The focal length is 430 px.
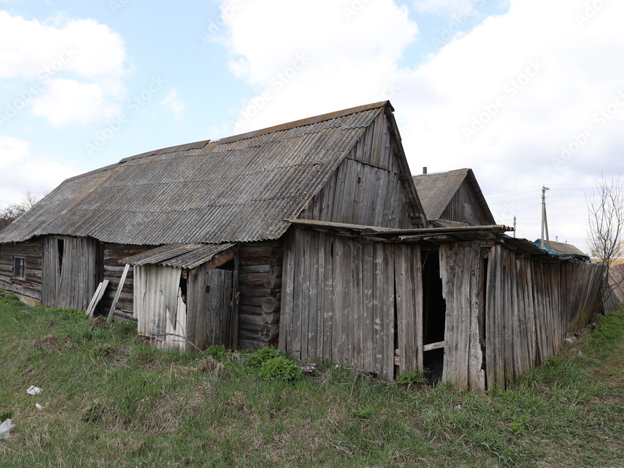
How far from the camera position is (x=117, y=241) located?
11175 millimetres

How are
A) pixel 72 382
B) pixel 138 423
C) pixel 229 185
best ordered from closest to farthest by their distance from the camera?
pixel 138 423 → pixel 72 382 → pixel 229 185

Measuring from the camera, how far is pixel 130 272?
11.2m

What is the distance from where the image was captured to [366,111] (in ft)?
34.9

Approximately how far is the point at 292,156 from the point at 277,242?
10.1 feet

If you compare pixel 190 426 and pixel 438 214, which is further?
pixel 438 214

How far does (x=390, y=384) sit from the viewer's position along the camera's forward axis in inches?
257

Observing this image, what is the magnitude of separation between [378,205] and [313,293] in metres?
4.09

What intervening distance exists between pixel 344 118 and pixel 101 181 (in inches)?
425

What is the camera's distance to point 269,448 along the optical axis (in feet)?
15.8

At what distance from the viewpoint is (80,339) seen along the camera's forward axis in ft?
28.6

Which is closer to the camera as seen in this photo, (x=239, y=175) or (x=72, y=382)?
(x=72, y=382)

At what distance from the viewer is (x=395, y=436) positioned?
198 inches

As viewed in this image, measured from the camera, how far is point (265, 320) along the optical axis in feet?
27.3

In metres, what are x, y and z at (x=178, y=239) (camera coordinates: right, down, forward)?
(-3.02, 0.12, 9.79)

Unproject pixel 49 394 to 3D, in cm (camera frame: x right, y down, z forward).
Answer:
(-396, 242, 652)

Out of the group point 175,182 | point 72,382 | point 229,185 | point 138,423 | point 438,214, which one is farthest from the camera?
point 438,214

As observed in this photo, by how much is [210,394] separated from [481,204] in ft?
65.7

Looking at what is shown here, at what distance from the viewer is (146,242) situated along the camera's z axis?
10.4 metres

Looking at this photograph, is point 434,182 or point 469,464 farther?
point 434,182

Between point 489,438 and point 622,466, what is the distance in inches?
50.4

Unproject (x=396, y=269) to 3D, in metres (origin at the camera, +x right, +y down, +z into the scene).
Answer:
(1.34, 0.56, 6.82)

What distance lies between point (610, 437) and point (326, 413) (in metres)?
3.39
